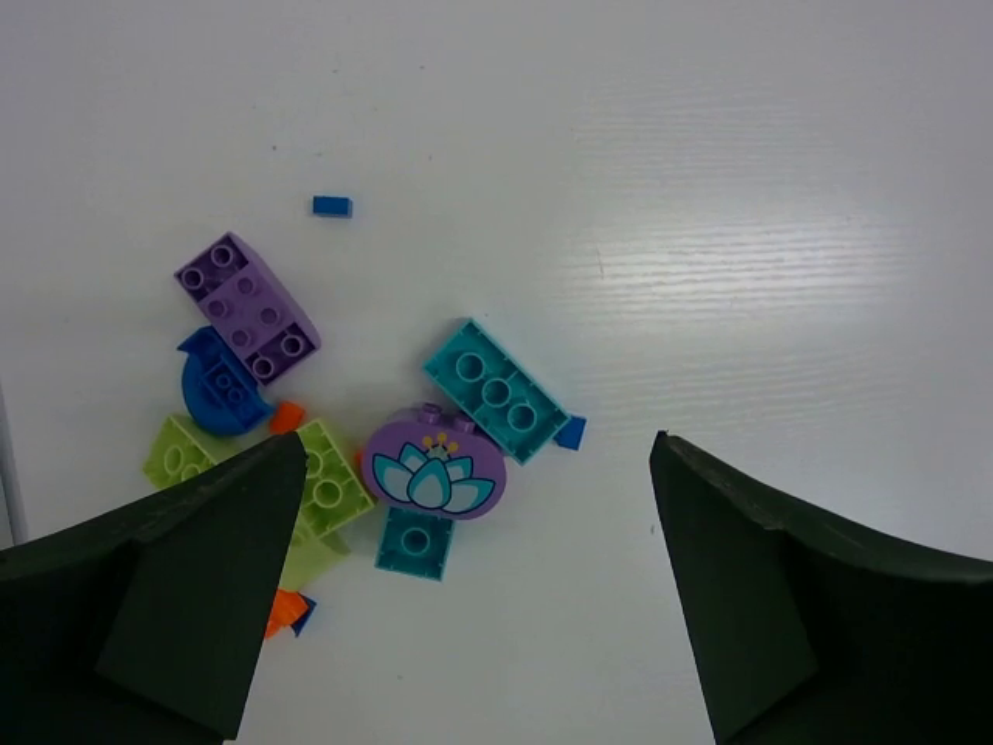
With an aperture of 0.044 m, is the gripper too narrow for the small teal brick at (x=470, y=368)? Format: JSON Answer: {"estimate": false}
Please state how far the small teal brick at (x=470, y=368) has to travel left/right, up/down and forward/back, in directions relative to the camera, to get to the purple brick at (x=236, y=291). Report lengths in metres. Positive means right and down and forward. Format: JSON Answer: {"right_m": -0.099, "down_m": -0.033, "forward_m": -0.012}
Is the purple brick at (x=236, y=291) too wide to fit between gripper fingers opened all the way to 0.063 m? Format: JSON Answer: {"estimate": false}
